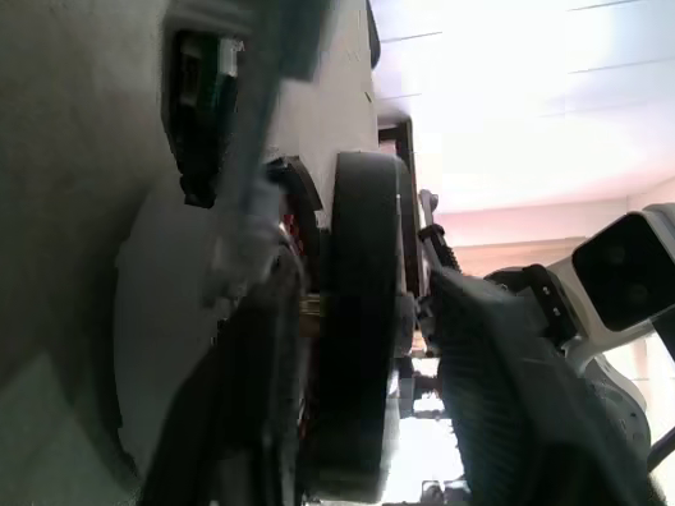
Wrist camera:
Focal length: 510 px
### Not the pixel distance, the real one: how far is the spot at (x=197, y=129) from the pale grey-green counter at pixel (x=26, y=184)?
Just about 31 mm.

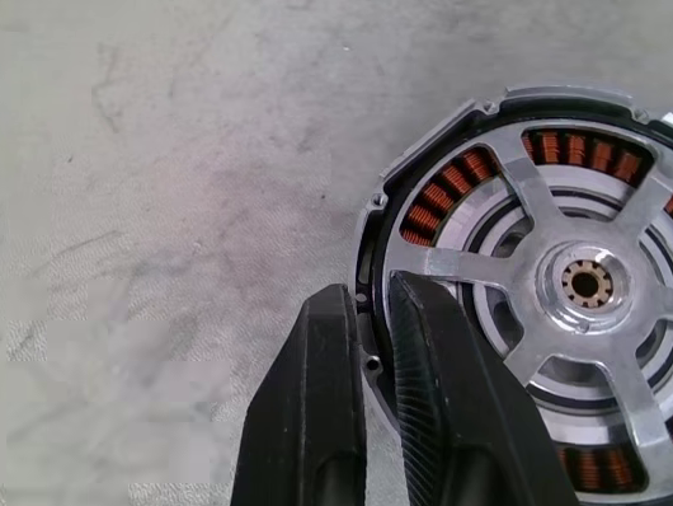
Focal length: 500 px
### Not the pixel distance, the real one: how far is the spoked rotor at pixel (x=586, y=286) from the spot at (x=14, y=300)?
Just about 140 mm.

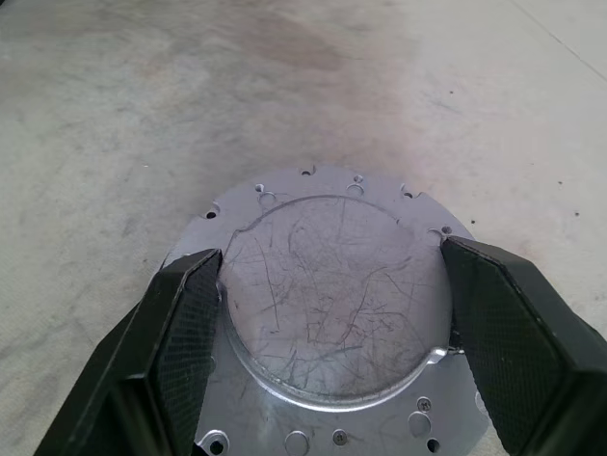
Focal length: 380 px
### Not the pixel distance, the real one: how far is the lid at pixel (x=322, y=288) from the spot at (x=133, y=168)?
Just about 111 mm.

